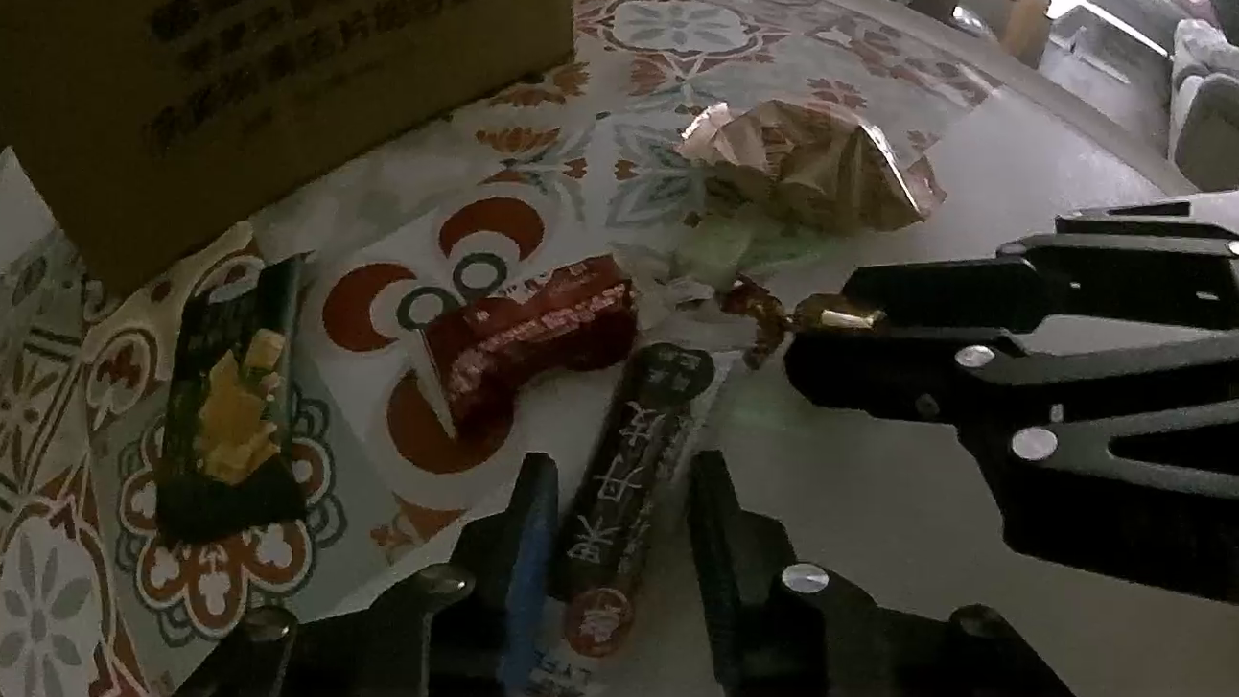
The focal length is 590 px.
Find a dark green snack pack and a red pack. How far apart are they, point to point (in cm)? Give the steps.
Dark green snack pack: at (231, 399), depth ≈ 13.1 cm
Red pack: at (533, 341), depth ≈ 13.4 cm
Difference in the image plane ≈ 8.5 cm
Depth difference = 13.4 - 13.1 = 0.3 cm
Straight-line distance = √(difference in the image plane² + depth difference²) = √(8.5² + 0.3²) = 8.5 cm
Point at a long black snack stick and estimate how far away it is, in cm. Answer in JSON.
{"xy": [634, 476], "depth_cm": 11.5}
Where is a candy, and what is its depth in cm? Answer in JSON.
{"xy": [821, 317], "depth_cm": 13.2}
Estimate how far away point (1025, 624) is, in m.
0.10
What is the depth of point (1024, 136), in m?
0.22
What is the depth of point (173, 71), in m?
0.14
